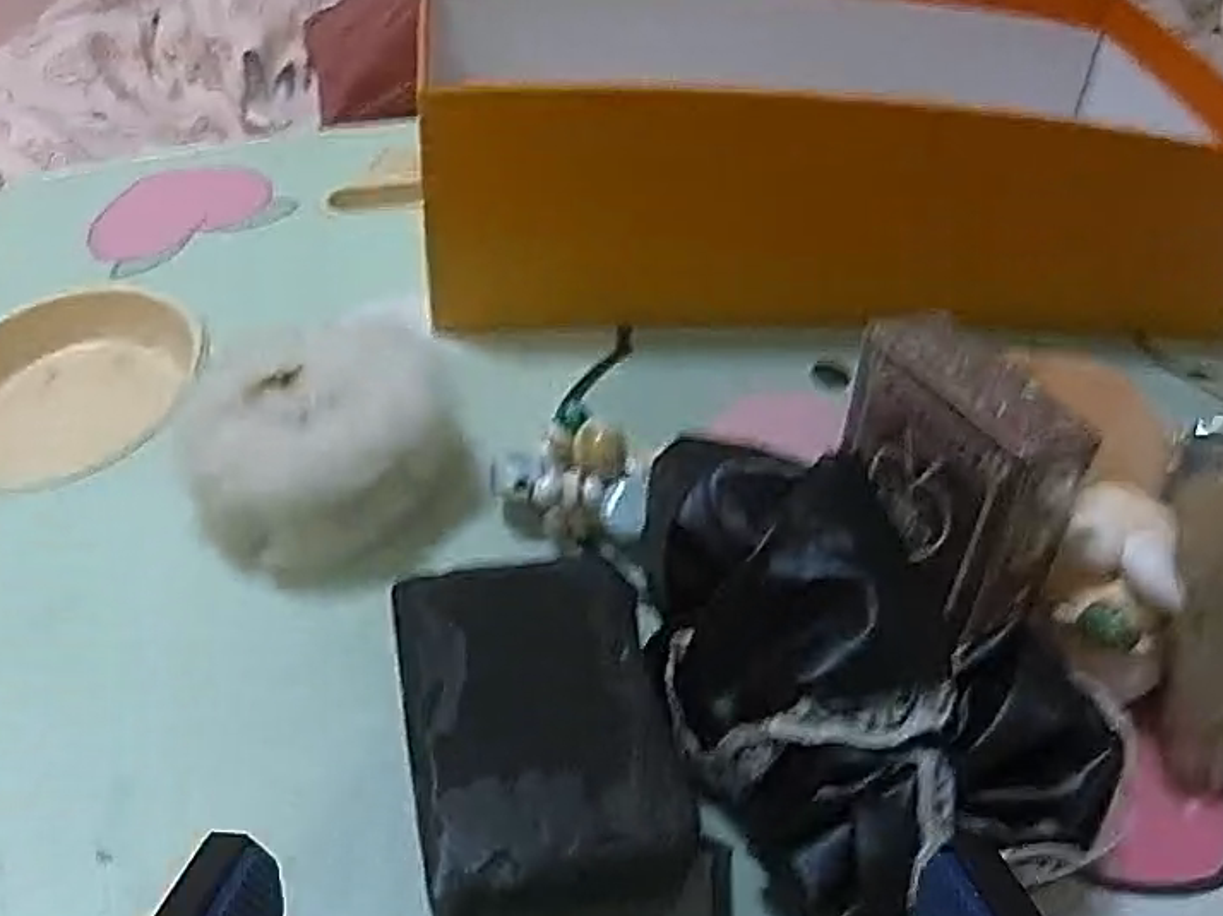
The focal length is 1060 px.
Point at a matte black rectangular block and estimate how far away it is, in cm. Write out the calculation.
Pixel: (540, 761)
Endpoints: (411, 775), (671, 736)
Span in the image = √((671 - 411)² + (775 - 736)²) = 263 px
Real span ≈ 3.7 cm
Depth = focal length · real span / span in the image = 1060 · 3.7 / 263 = 14.9 cm
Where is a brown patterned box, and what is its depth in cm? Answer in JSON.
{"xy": [968, 478], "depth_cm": 15.7}
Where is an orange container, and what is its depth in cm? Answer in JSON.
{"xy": [840, 187], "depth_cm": 22.4}
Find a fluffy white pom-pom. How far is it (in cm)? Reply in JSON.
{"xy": [326, 461], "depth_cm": 18.7}
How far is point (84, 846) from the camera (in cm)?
16.2
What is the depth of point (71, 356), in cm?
26.0
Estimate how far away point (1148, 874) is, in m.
0.166
